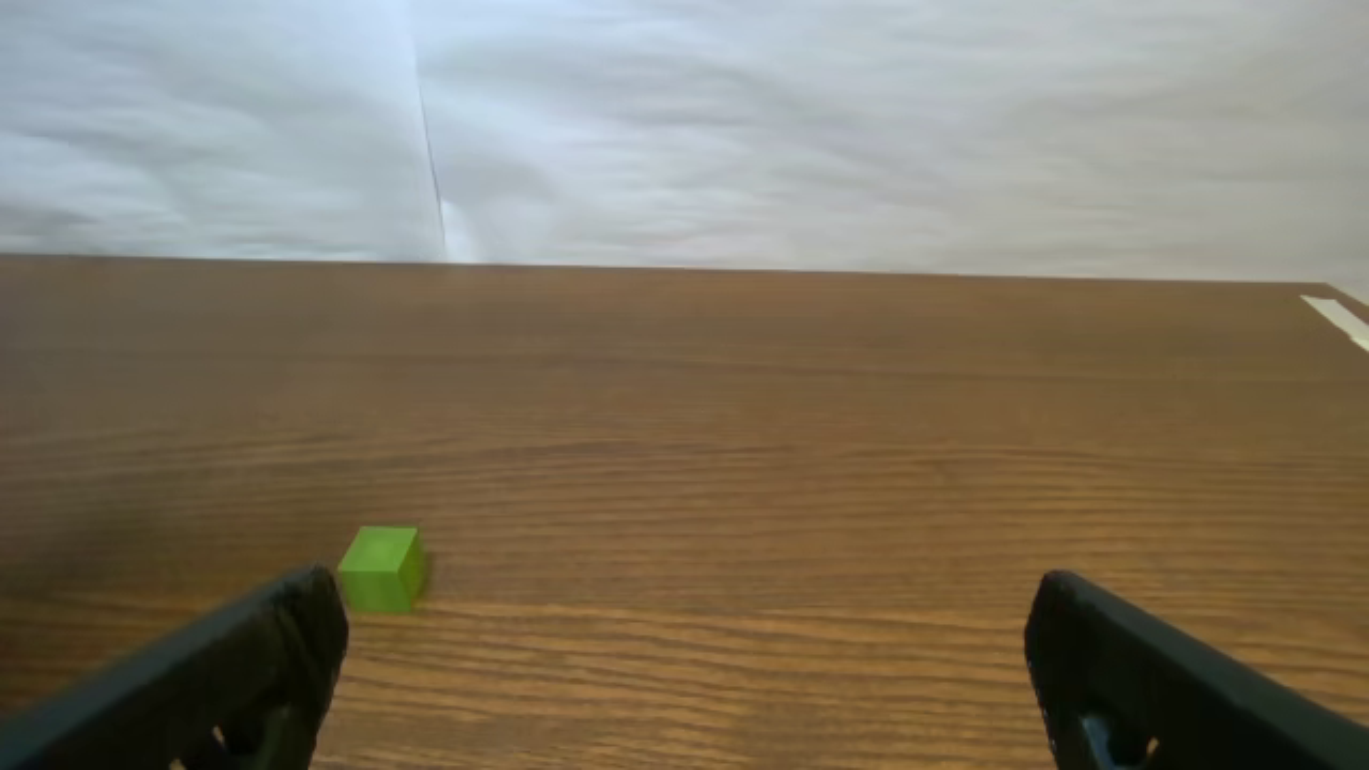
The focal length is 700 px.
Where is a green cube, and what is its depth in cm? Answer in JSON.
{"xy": [381, 570], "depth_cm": 30.2}
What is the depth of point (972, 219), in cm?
61.4
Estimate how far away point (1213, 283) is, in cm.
64.2
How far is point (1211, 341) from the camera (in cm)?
54.3
